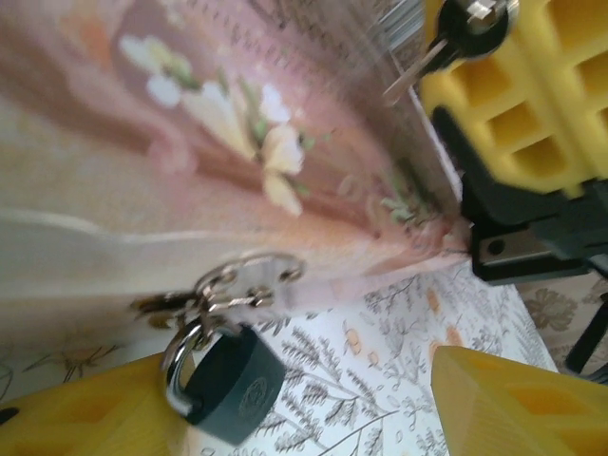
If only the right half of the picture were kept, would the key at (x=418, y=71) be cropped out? No.
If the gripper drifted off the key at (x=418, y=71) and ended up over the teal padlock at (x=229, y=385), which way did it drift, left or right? Left.
